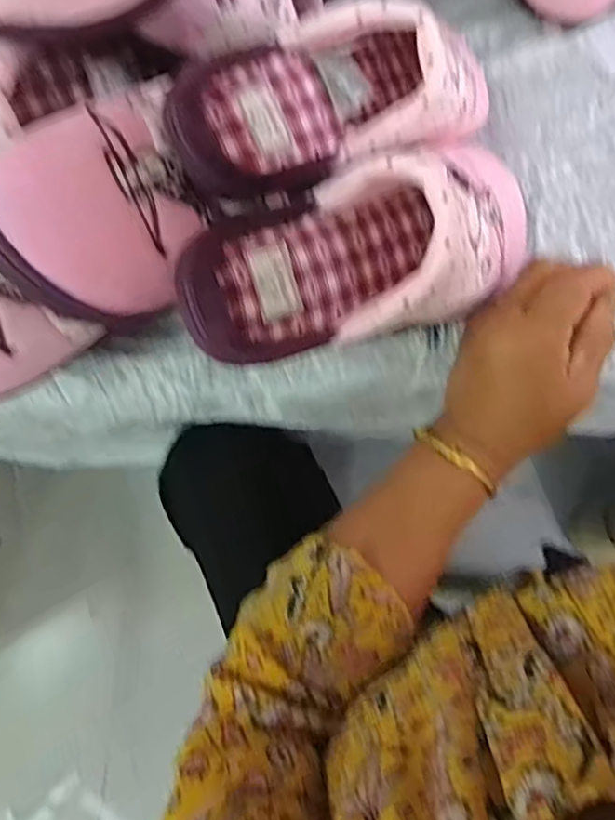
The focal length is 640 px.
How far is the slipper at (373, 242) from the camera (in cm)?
33.9
